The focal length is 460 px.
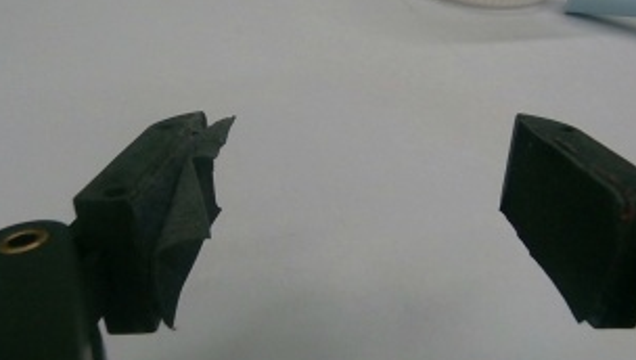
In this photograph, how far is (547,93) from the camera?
0.26m

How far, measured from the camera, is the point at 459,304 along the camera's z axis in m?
0.16

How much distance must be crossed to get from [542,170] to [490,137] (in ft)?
0.46

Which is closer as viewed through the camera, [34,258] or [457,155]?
[34,258]

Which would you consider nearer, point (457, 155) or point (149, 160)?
point (149, 160)

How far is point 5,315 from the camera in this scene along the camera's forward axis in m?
0.06

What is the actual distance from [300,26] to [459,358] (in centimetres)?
21.9

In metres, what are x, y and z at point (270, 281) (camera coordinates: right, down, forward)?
(-0.016, 0.035, 0.157)

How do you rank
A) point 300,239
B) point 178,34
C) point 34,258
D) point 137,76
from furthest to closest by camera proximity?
1. point 178,34
2. point 137,76
3. point 300,239
4. point 34,258

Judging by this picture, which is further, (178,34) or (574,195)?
(178,34)

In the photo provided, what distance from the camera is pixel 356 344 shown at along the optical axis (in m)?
0.14

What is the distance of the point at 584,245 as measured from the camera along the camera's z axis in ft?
0.27

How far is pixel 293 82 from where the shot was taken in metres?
0.24

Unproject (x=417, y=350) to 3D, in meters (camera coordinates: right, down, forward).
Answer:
(0.032, 0.054, 0.144)

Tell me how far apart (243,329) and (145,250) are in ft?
0.24

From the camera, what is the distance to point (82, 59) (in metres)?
0.24

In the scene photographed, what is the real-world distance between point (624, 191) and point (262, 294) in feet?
0.37

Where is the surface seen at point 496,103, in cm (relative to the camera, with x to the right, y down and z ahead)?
(9.9, -4.2, 24.7)

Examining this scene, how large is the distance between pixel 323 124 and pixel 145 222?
15.0cm

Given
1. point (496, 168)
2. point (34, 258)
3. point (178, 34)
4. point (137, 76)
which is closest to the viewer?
point (34, 258)

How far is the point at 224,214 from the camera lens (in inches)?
6.89

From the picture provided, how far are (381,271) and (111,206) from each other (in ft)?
0.36

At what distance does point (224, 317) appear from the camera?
0.480 ft
